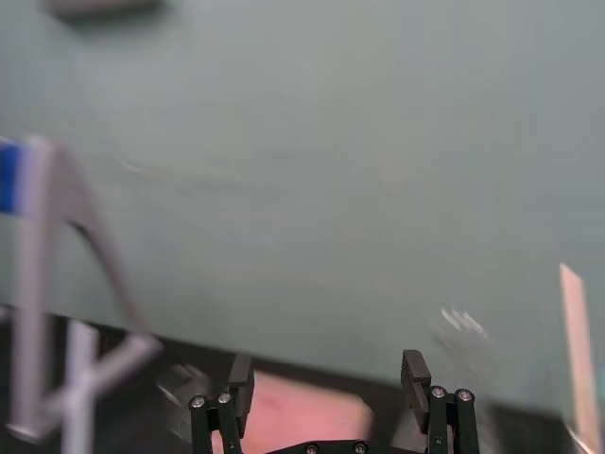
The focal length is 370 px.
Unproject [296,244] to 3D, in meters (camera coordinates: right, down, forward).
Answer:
(-0.018, 0.021, 0.696)

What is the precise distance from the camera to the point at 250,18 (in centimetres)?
60.5

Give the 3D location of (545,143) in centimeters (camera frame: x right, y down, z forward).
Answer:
(33.7, -12.6, 51.9)

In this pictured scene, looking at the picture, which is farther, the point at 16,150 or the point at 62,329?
the point at 62,329

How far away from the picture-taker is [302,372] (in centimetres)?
42.6

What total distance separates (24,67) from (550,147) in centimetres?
100.4

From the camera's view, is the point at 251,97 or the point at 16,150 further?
the point at 251,97

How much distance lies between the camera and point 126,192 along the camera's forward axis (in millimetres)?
789

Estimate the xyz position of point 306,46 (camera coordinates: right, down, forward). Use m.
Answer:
(0.001, -0.297, 0.590)

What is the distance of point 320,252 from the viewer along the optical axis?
2.245 feet

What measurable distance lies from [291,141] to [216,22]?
0.773 feet

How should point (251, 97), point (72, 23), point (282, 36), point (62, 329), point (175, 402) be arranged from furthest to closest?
point (72, 23) → point (251, 97) → point (282, 36) → point (62, 329) → point (175, 402)

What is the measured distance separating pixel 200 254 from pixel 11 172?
44.1 cm

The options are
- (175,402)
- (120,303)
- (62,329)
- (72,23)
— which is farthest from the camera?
(72,23)

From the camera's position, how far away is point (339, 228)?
0.658m

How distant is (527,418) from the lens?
0.351 meters

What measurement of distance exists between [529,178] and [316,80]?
14.04 inches

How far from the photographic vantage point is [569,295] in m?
0.260

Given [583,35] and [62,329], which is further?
[62,329]

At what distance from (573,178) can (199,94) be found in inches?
24.15

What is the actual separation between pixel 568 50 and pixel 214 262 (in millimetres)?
675

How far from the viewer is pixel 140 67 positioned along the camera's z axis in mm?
694

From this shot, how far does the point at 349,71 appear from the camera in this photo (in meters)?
0.580
